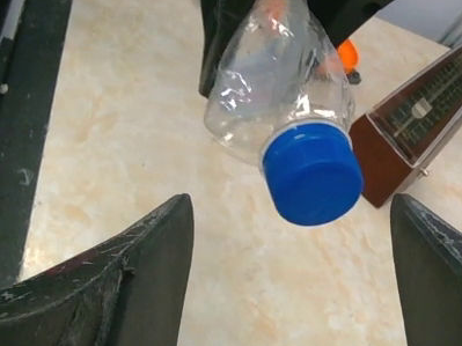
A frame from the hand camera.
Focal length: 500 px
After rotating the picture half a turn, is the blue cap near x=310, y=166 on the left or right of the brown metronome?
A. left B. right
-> B. right
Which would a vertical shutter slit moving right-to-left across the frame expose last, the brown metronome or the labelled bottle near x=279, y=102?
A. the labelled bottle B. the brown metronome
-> A. the labelled bottle
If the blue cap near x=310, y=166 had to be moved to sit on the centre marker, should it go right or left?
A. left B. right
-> A. left
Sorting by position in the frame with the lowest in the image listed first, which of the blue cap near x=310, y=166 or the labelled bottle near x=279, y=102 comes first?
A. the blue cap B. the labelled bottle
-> A. the blue cap
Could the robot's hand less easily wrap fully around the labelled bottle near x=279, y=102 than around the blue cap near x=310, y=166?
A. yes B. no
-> A. yes
